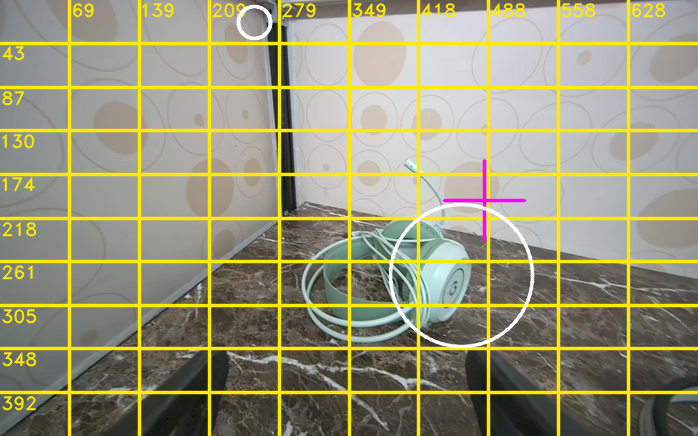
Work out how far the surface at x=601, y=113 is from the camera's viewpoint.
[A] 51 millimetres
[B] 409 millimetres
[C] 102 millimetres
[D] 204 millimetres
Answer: B
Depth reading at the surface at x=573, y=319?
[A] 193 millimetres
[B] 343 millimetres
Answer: B
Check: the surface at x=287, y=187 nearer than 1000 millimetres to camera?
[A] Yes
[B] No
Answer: A
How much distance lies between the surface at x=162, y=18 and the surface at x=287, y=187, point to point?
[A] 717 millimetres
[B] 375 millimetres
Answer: B
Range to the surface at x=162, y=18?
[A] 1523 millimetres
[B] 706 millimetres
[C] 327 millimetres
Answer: C
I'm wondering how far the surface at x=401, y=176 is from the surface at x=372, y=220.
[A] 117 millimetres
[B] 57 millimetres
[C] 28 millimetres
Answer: A
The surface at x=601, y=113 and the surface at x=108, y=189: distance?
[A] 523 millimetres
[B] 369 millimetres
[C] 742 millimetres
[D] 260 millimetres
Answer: C
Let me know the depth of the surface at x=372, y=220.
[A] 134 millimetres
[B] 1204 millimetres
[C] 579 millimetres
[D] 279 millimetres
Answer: C
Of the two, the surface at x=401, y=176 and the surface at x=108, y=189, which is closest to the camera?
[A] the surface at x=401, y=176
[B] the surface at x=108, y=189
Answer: B
